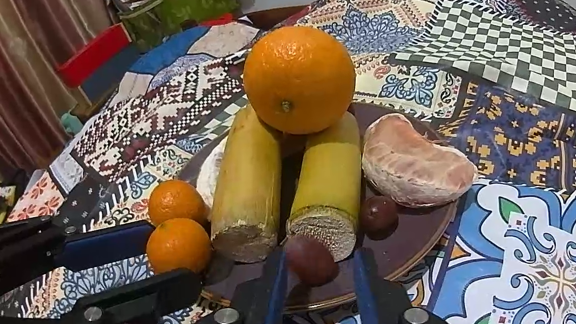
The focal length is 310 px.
The estimated depth of the mandarin located at (178, 244) from the camera is 13 cm.
From the image, the width of the big orange located at (299, 78) is estimated at 6 cm.
From the lens, the dark passion fruit located at (311, 259) is about 13 cm away.
